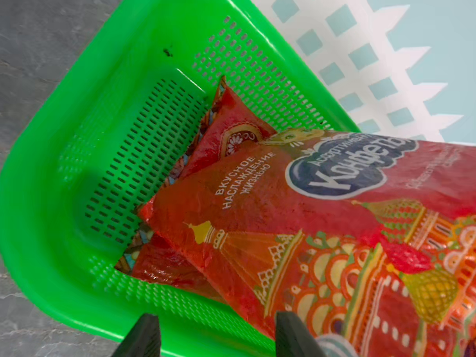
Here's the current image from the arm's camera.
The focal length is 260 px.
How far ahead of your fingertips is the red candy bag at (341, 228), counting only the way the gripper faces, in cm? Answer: 5.3
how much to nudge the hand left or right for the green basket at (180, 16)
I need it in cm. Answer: left by 3.0
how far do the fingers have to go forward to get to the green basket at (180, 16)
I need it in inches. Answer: 8.5
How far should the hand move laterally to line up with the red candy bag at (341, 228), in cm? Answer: right by 6.9
